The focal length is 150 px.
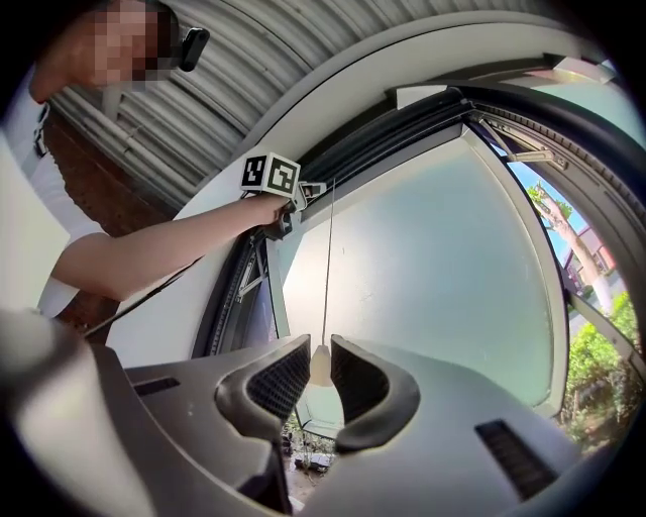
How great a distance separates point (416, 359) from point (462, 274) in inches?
8.64

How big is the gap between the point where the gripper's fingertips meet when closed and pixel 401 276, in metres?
0.315

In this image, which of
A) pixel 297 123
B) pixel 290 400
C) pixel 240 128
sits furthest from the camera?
pixel 240 128

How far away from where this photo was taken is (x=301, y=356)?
3.58 inches

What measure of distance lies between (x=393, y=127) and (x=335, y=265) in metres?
0.417

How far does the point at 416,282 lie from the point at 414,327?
108 mm

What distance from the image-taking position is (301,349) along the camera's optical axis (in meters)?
0.091

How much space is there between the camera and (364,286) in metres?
0.399

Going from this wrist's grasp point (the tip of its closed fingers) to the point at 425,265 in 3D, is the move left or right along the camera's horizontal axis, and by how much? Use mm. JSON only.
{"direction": "right", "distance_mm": 250}

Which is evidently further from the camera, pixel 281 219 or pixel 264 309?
pixel 264 309

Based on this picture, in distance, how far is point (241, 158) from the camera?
2.489 ft

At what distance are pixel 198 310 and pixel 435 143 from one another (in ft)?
2.804

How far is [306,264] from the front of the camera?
0.530 metres

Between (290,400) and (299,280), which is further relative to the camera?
(299,280)

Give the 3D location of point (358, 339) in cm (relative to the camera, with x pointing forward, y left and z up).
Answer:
(38.1, -10.1, -21.6)

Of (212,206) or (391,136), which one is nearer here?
(391,136)

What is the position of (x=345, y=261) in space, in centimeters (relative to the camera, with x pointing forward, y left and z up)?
(44.4, -7.0, -0.3)

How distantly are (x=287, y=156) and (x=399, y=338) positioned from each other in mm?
1288

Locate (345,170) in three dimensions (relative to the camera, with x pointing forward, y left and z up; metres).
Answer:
(0.403, -0.070, 0.260)

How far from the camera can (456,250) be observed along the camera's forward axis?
28.0 centimetres

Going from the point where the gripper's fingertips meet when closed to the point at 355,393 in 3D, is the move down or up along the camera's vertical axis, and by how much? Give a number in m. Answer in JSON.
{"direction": "down", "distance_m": 0.026}

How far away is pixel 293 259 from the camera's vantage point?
1.881 feet

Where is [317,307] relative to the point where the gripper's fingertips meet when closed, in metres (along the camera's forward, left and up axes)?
(0.370, 0.006, -0.099)

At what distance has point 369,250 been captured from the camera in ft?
1.330

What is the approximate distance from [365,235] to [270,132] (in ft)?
3.502

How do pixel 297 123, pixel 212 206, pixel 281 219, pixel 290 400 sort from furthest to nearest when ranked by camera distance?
1. pixel 297 123
2. pixel 212 206
3. pixel 281 219
4. pixel 290 400

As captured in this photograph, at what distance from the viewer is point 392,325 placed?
34.0 centimetres
